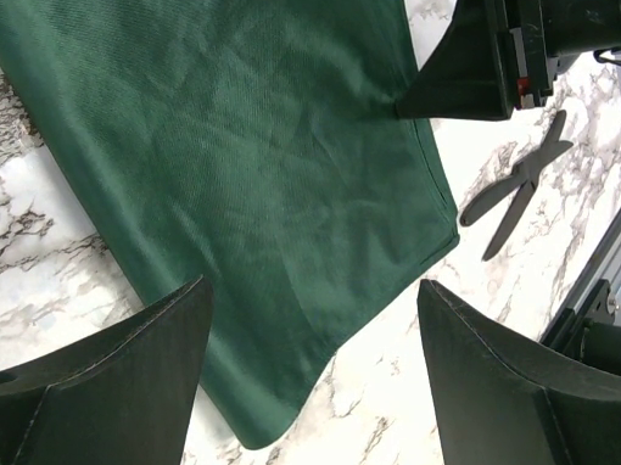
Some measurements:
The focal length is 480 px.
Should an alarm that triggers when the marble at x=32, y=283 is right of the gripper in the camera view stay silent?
yes

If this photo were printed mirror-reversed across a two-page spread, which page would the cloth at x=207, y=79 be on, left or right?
right

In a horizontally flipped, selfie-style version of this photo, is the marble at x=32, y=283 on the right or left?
right

